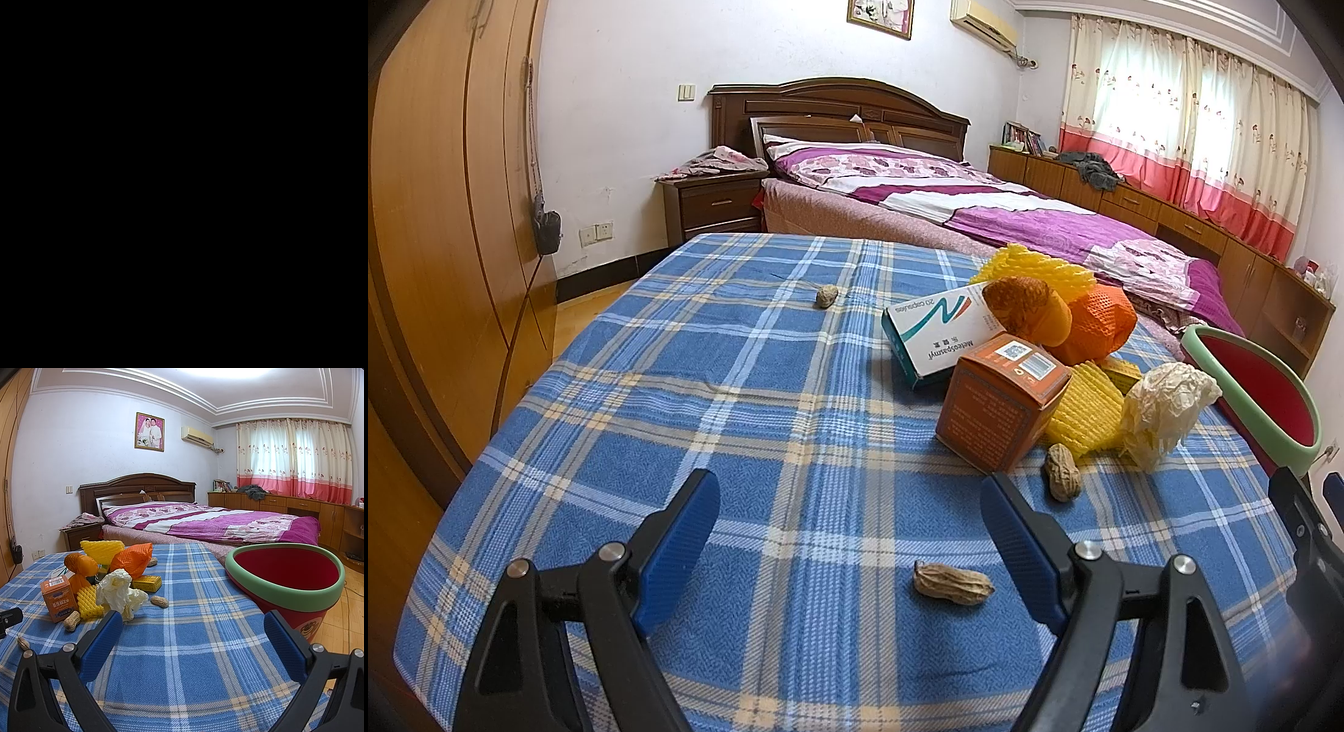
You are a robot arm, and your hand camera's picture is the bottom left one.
Input: Compute the depth of the crumpled paper at pixel x=120, y=592 in camera coordinates. Use a full sentence.
Output: The depth at the crumpled paper at pixel x=120, y=592 is 17 centimeters.
Input: Report the point-to-point distance between pixel x=274, y=496 and the crumpled paper at pixel x=120, y=592. Use a full sentence.
Output: distance from pixel x=274, y=496 to the crumpled paper at pixel x=120, y=592 is roughly 312 centimeters
Input: From where this photo was taken, how far away is pixel x=65, y=479? Use a full sentence.
Output: The range from the camera to pixel x=65, y=479 is 158 centimeters.
Input: Which is more close to camera, pixel x=94, y=504 or pixel x=302, y=460? Use a full sentence.
Output: Depth-wise, of pixel x=94, y=504 and pixel x=302, y=460, the nearer is pixel x=94, y=504.
Input: camera to pixel x=257, y=453 distance pls
Use a full sentence.
Output: Pixel x=257, y=453 has a depth from the camera of 285 centimeters.
Input: Out of pixel x=228, y=695 and pixel x=314, y=464, which is closer in? Use a full sentence.
Output: The nearer to the camera, of pixel x=228, y=695 and pixel x=314, y=464, is pixel x=228, y=695.
Input: I want to know how far pixel x=274, y=496 is from the camera. Use a full sentence.
Output: The distance between the camera and pixel x=274, y=496 comes out to 260 centimeters.
